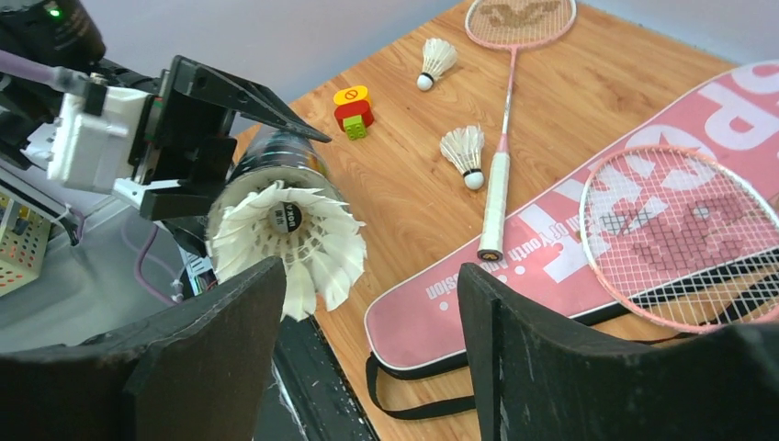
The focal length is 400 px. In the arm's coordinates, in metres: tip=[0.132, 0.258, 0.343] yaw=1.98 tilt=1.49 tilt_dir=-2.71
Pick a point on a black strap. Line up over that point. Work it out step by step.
Black strap: pixel (445, 408)
Where the gripper would land: (454, 409)
Error right in the picture: about -0.009 m
Error up in the picture: about 0.002 m
Picture right, in the arm's axes = (cos(yaw), sin(yaw)) = (cos(1.98), sin(1.98)) = (-0.398, 0.917)
Picture up, in the arm's axes = (-sin(yaw), cos(yaw)) = (-0.917, -0.398)
Move = error right * picture right + error up * picture up = -0.009 * (-0.398, 0.917) + 0.002 * (-0.917, -0.398) = (0.002, -0.009) m
Target = tip + move = (0.132, 0.258) + (0.002, -0.009) = (0.134, 0.249) m
Distance to move = sqrt(0.002^2 + (-0.009)^2) = 0.009 m
Lined up before moving (within 0.02 m)? 0.009 < 0.02, so yes
